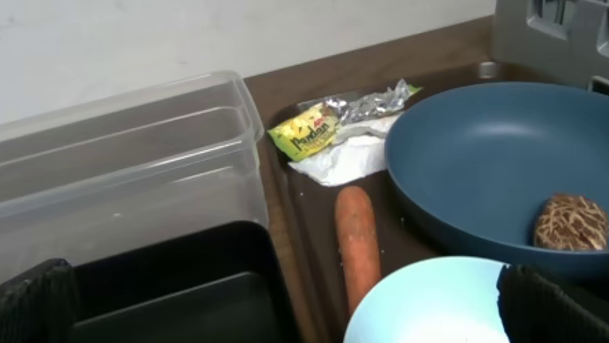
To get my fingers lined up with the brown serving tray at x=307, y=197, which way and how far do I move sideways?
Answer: Right by 1.4 cm
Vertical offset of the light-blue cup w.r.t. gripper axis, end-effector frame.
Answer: Down by 11.8 cm
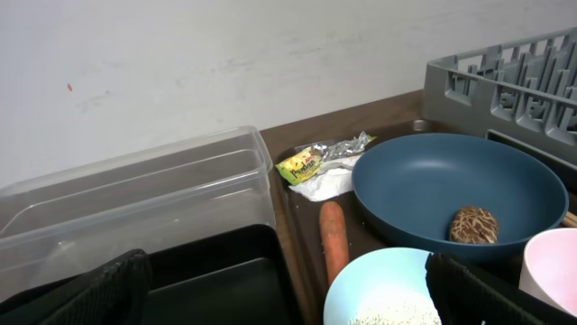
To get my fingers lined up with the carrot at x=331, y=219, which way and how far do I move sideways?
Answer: Right by 4.4 cm
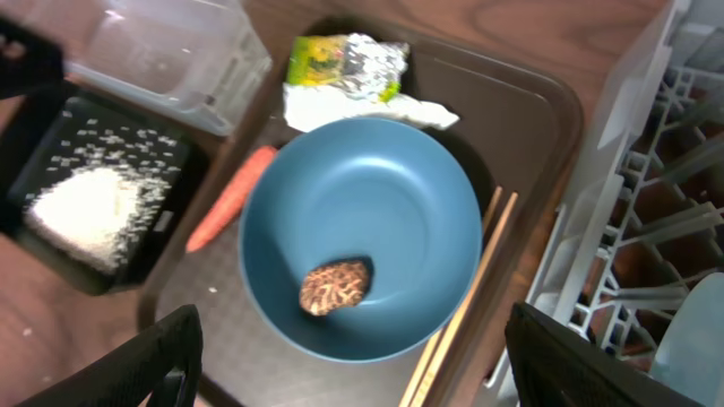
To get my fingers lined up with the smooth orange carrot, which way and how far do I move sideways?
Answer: Left by 13.1 cm
